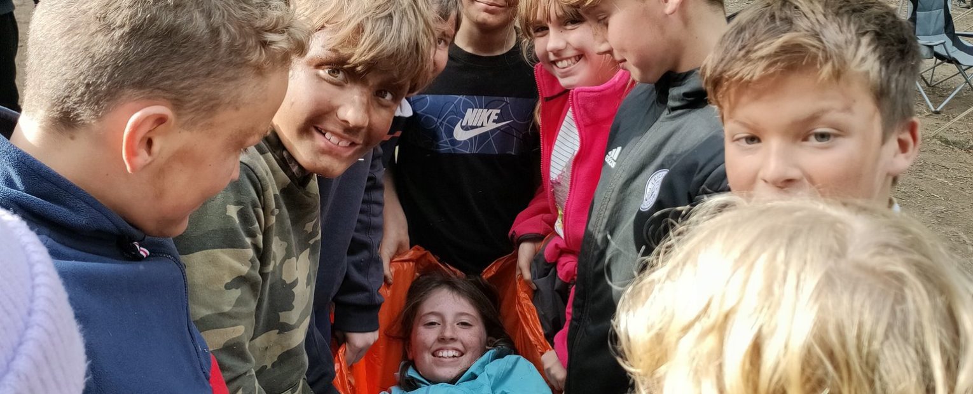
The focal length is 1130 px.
What's the distance from my viewpoint to the orange plastic survival bag?
A) 2.8 metres
B) 1.5 metres
Answer: A
